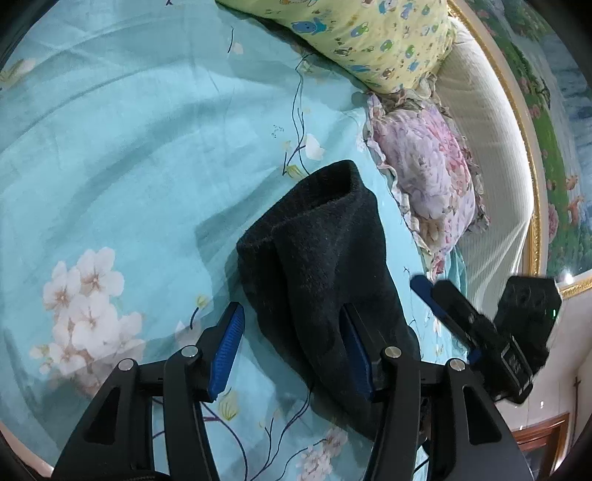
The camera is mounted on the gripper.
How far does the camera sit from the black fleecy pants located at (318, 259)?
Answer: around 4.2 inches
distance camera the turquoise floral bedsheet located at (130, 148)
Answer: around 2.9 inches
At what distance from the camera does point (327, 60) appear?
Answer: around 9.9 inches
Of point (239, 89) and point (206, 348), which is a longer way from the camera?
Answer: point (239, 89)
